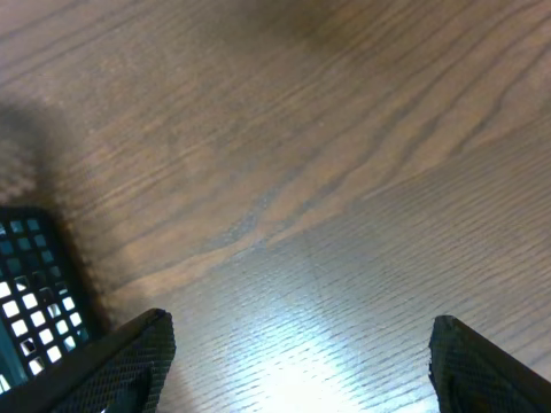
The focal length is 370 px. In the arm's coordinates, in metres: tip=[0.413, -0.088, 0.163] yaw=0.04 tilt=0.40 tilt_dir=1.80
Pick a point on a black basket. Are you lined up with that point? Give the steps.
Black basket: at (16, 314)
Going straight down, the gripper lands at: (319, 244)
Gap right in the image ≈ -0.174 m
Gap up in the image ≈ -0.034 m
Image right, in the arm's axes = (cos(yaw), sin(yaw)) = (cos(0.04), sin(0.04)) = (0.999, 0.040)
Image up, in the arm's axes = (-sin(yaw), cos(yaw)) = (-0.040, 0.999)
Move = gap right × image right + gap up × image up = -0.174 × (0.999, 0.040) + (-0.034) × (-0.040, 0.999) = (-0.172, -0.041) m
New position = tip + move = (0.413, -0.088) + (-0.172, -0.041) = (0.241, -0.129) m
Length of the move = √((-0.172)² + (-0.041)²) = 0.177 m
Lined up (within 0.02 m)? 0.177 ≥ 0.02, so no
